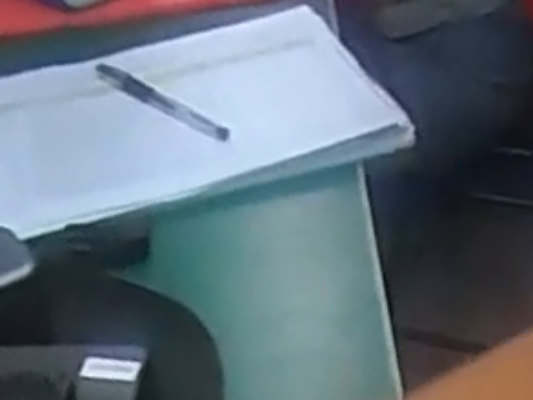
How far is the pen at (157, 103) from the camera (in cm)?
80.2
